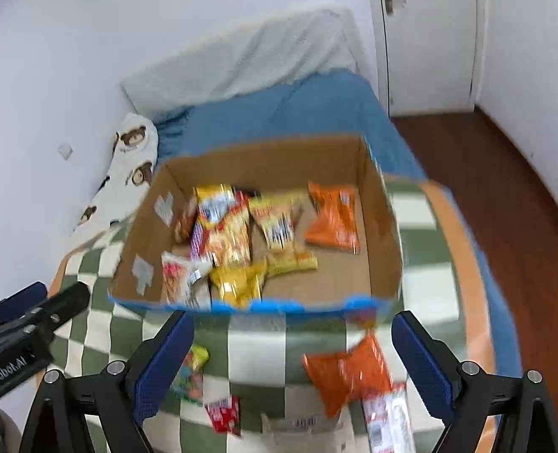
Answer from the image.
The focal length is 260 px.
**Point to the box.**
(382,224)

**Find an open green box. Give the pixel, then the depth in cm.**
No open green box in view, so I can't say.

**Give a pixel on a white wrapper, and its distance along the optical axis in cm.**
(306,428), 25.1 cm

**I'd like the distance from the camera to the surface at (261,88).**
That's 146.9 cm.

**From the surface at (276,407), how far is the surface at (207,401)?**
~9.8 cm

